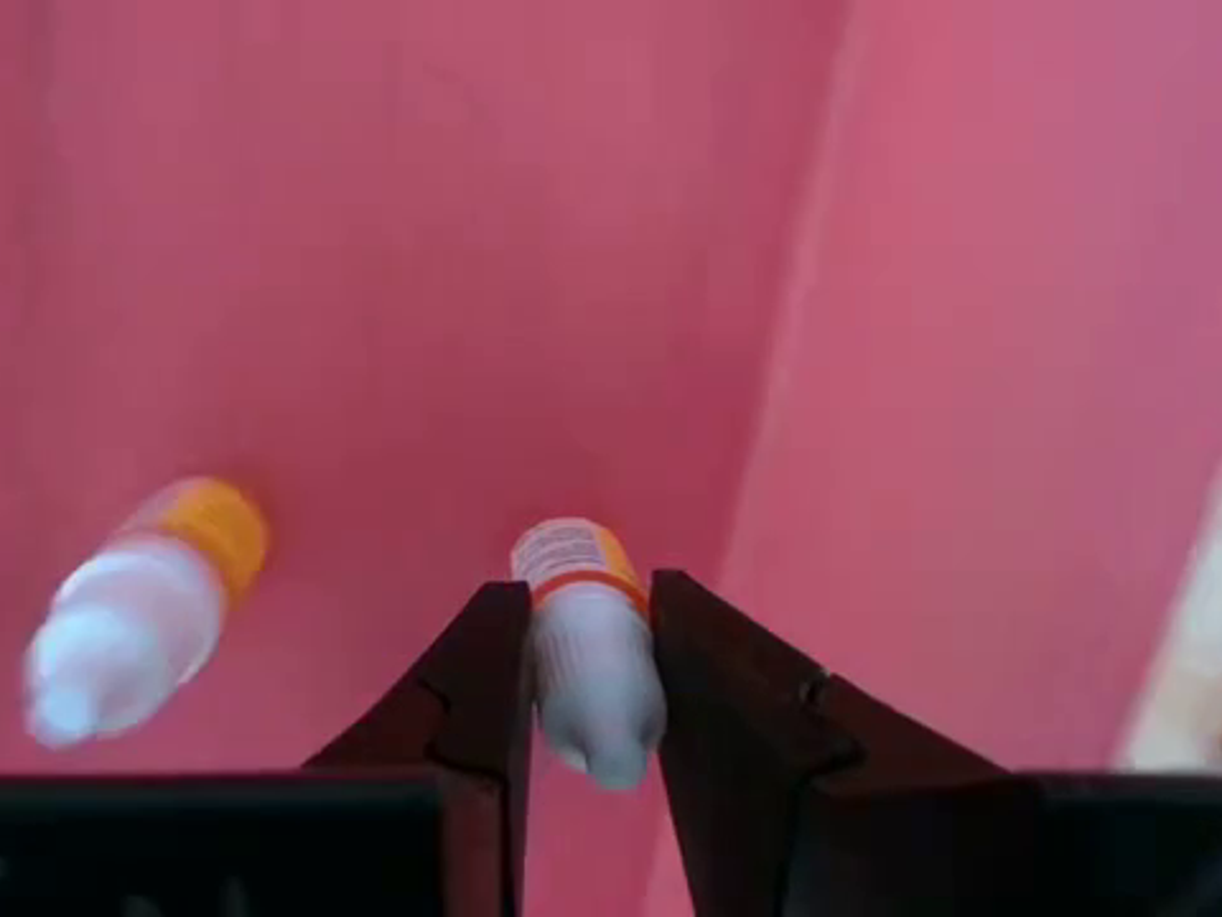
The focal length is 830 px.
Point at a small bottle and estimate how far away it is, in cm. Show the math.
Pixel: (128, 635)
Opposite edges: (87, 563), (195, 671)
Size in the image = √((195 - 87)² + (671 - 563)²) = 153 px
Physical size ≈ 1.6 cm
Depth = focal length · physical size / size in the image = 830 · 1.6 / 153 = 8.7 cm
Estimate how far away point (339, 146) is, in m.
0.117
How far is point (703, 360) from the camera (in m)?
0.130
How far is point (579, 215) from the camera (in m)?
0.122
